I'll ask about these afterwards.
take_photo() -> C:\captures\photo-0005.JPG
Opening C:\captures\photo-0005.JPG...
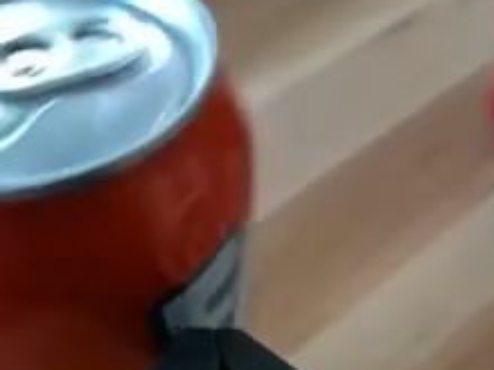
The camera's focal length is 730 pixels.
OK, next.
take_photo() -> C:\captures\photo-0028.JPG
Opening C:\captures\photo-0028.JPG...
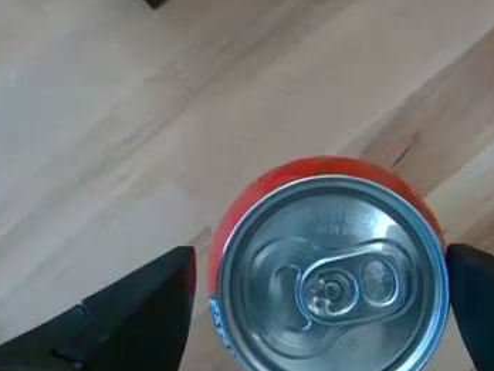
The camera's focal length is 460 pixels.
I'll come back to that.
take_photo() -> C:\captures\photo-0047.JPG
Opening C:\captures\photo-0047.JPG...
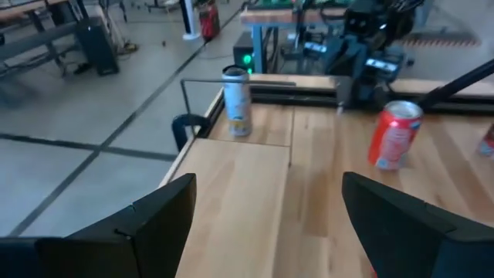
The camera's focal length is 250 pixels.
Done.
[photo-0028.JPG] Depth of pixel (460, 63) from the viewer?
22.0 cm
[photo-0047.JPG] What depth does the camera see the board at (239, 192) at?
41.1 cm
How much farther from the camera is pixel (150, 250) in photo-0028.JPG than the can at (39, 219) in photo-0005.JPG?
14.9 cm
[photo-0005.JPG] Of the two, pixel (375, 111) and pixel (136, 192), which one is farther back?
Pixel (375, 111)
